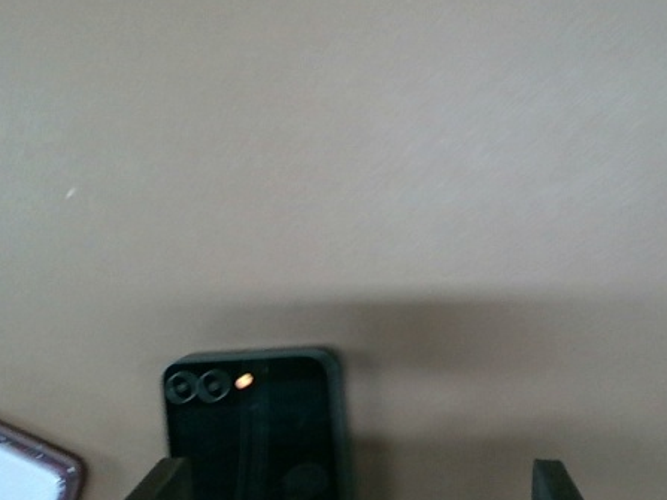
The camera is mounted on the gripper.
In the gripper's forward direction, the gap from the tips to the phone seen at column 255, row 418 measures 2.1 inches.
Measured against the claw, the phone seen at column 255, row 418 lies left.
